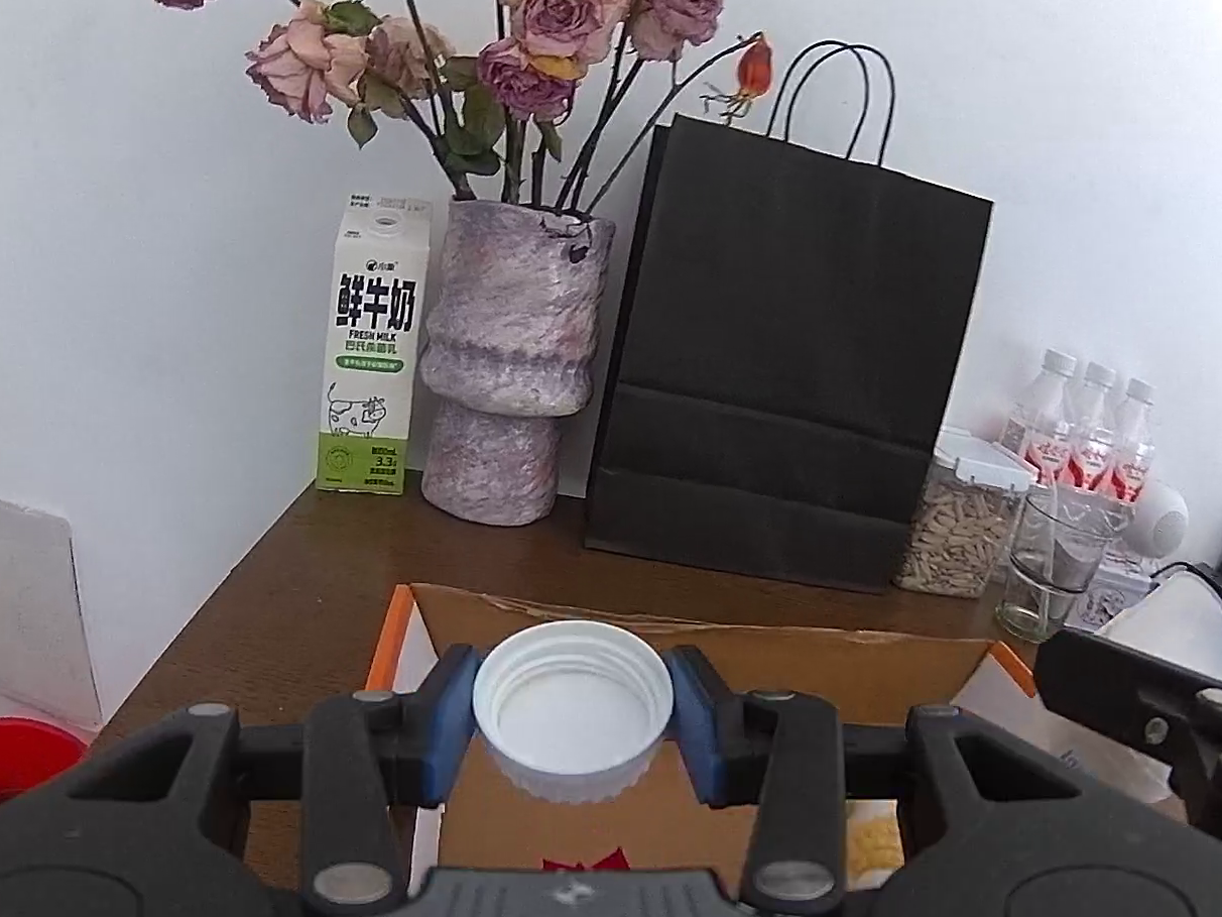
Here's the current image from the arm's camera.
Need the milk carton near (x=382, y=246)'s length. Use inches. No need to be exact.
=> Around 9 inches.
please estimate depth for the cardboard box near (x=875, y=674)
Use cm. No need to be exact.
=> Around 39 centimeters.
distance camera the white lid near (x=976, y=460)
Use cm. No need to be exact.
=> Around 55 centimeters.
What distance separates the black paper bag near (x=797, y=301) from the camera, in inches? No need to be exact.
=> Around 21 inches.
